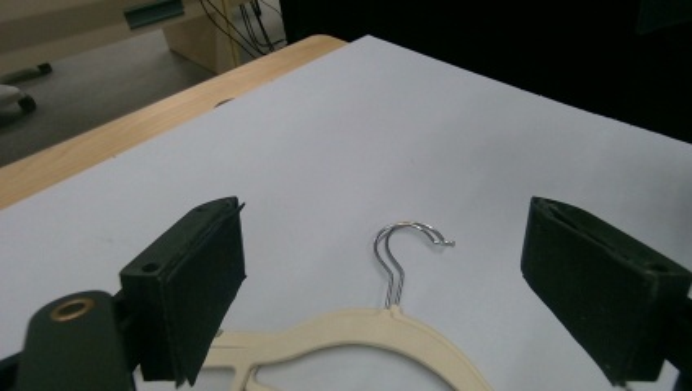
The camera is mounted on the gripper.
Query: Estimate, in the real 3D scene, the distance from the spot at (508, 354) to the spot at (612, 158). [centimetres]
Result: 25.2 centimeters
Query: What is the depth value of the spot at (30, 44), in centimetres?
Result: 103.5 centimeters
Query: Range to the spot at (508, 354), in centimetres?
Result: 21.4 centimeters
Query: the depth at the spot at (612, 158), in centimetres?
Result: 34.9 centimeters
